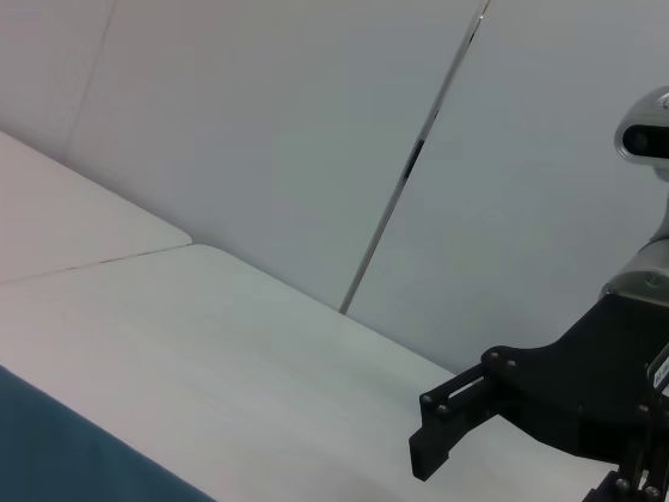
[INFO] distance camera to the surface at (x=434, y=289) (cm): 76
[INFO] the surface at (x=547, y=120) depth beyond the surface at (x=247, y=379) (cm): 16
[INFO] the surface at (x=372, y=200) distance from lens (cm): 77
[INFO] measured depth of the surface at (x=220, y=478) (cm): 42
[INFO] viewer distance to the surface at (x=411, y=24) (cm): 74
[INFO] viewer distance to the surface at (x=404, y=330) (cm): 78
